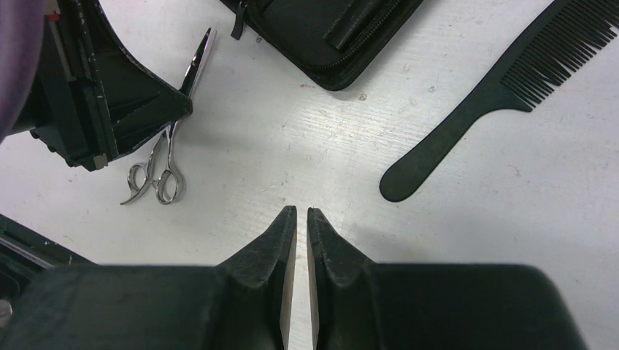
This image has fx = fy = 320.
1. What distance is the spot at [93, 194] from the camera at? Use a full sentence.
The z-distance from the camera to the spot at [93, 194] is 0.294 meters.
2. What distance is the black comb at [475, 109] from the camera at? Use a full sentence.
The z-distance from the camera to the black comb at [475, 109] is 0.187 meters.
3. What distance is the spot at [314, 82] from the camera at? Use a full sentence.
The z-distance from the camera to the spot at [314, 82] is 0.224 meters.
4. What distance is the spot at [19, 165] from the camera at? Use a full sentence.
The z-distance from the camera to the spot at [19, 165] is 0.333 meters.
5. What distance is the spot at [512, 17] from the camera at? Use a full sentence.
The z-distance from the camera to the spot at [512, 17] is 0.183 meters.
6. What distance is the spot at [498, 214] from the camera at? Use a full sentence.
The z-distance from the camera to the spot at [498, 214] is 0.182 meters.
